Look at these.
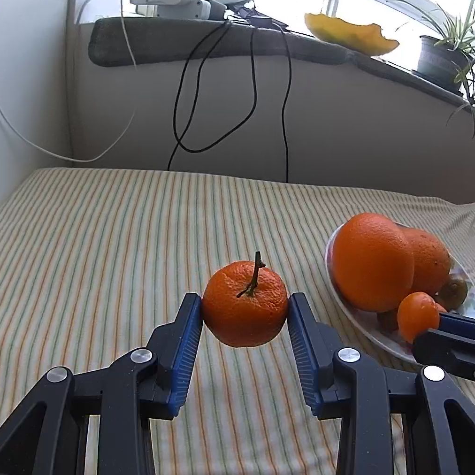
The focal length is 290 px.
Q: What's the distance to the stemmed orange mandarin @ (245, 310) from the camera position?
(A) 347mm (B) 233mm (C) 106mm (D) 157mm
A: C
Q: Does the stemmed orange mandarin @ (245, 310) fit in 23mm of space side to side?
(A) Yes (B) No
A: B
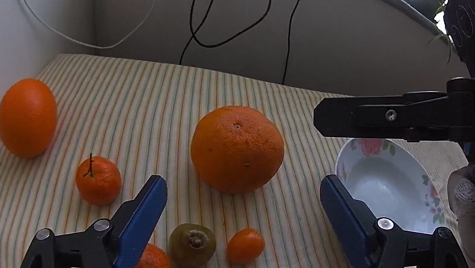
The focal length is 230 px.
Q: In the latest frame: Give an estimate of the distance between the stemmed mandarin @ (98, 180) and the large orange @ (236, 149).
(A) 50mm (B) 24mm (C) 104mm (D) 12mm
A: C
